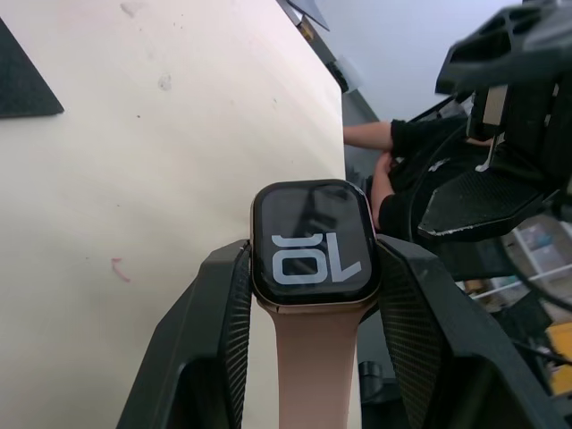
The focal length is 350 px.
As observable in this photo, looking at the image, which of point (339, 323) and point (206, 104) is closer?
point (339, 323)

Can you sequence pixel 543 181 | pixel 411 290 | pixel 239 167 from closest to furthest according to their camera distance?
pixel 411 290 < pixel 543 181 < pixel 239 167

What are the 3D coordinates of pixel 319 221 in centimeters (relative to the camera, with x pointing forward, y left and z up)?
(10.1, -1.0, -0.1)

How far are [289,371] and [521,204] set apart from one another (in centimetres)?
11.6

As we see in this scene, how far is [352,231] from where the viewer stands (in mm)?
98

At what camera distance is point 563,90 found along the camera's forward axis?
0.130 m

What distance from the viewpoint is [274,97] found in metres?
0.364

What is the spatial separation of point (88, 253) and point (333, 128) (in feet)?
1.284

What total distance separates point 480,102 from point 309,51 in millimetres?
463

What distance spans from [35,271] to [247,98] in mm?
234

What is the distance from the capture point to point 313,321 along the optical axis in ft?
0.310

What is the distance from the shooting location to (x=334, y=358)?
0.329 ft

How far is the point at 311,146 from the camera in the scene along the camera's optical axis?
381 millimetres

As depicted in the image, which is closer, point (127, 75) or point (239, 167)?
point (127, 75)

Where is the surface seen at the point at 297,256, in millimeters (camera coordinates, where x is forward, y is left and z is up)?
(95, -4, -11)

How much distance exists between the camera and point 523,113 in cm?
14.6

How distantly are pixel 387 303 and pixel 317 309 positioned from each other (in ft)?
0.058

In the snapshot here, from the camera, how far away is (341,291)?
9.0 cm

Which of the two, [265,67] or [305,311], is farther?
[265,67]

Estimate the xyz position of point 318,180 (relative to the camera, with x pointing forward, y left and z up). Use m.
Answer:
(0.109, -0.011, 0.011)

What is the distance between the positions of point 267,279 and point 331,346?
27 millimetres

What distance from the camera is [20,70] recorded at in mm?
143

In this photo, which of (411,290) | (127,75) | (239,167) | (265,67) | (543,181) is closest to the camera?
(411,290)
